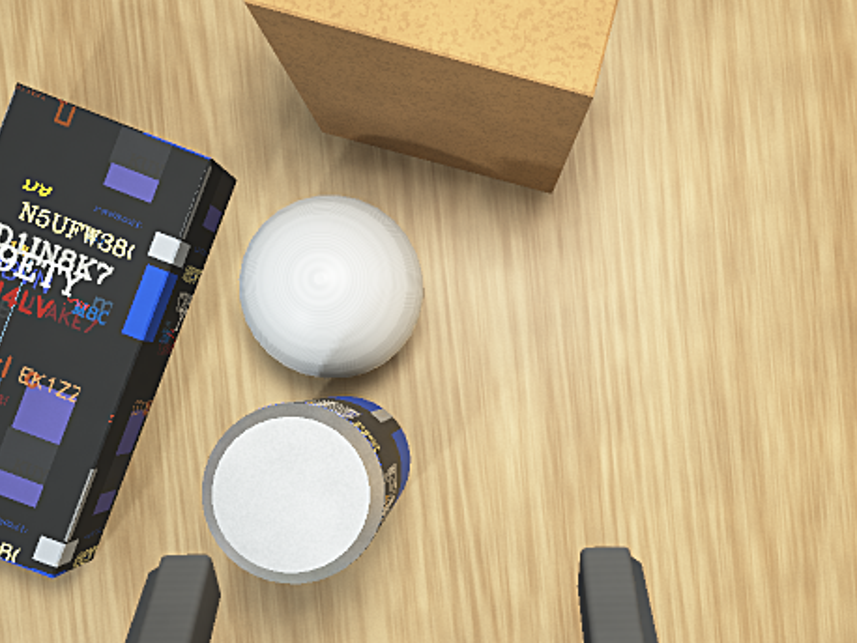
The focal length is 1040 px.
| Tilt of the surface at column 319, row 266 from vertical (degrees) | 82° |
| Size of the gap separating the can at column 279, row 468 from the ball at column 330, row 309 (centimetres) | 0.7 centimetres |
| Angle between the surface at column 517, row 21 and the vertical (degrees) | 90° |
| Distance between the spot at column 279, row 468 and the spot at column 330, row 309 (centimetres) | 8.3 centimetres |
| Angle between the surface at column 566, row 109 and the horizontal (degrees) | 90° |
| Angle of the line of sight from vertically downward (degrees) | 4° |
